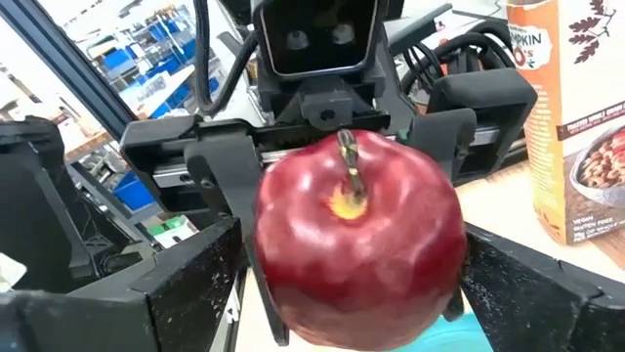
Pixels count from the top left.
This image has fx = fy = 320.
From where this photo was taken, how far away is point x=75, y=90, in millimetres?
Point x=75, y=90 appears at a camera distance of 402 mm.

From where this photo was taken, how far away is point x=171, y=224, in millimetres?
Point x=171, y=224 appears at a camera distance of 2591 mm.

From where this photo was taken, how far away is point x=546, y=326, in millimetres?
Point x=546, y=326 appears at a camera distance of 66 mm.

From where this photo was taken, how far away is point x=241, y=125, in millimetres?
Point x=241, y=125 appears at a camera distance of 138 mm.

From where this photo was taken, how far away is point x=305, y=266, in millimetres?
Point x=305, y=266 appears at a camera distance of 80 mm.

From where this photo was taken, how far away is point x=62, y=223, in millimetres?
Point x=62, y=223 appears at a camera distance of 563 mm.

